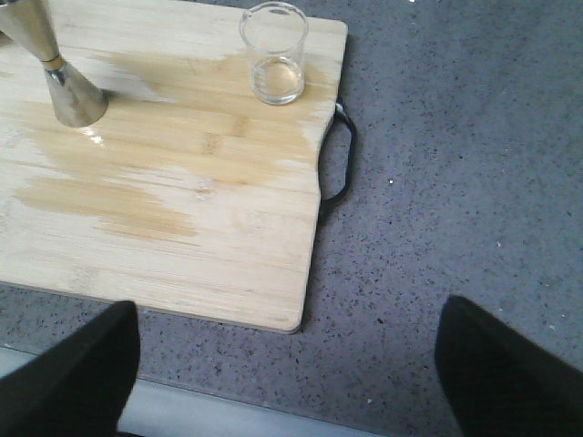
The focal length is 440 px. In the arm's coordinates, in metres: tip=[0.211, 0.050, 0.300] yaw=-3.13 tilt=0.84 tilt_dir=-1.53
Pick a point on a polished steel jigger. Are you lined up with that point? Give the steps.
Polished steel jigger: pixel (79, 104)
Spot straight below the gripper: (309, 395)
Error right in the picture ≈ -0.164 m
Error up in the picture ≈ 0.205 m
Picture right, in the arm's axes = (cos(yaw), sin(yaw)) = (cos(-3.13), sin(-3.13)) = (-1.000, -0.012)
Picture up, in the arm's axes = (-sin(yaw), cos(yaw)) = (0.012, -1.000)
Move = error right × picture right + error up × picture up = -0.164 × (-1.000, -0.012) + 0.205 × (0.012, -1.000) = (0.166, -0.203) m
Goal = tip + move = (0.211, 0.050) + (0.166, -0.203) = (0.377, -0.153) m
Length of the move = √(0.166² + (-0.203)²) = 0.262 m
Lined up (within 0.02 m)? 0.262 ≥ 0.02, so no
